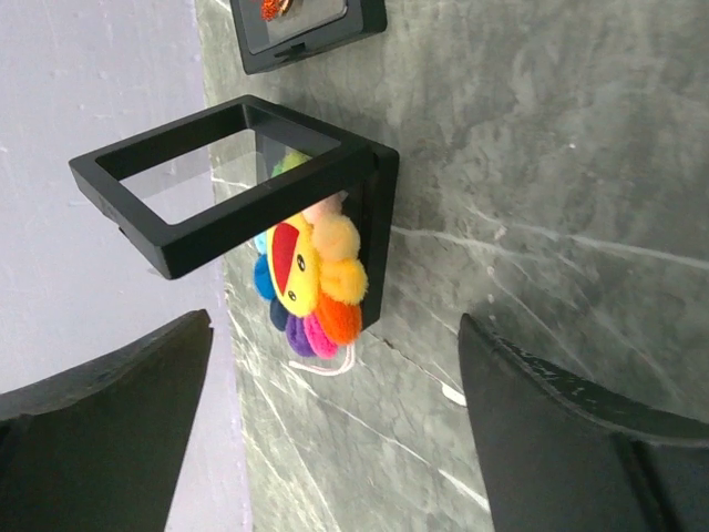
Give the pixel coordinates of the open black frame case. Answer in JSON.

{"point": [217, 217]}

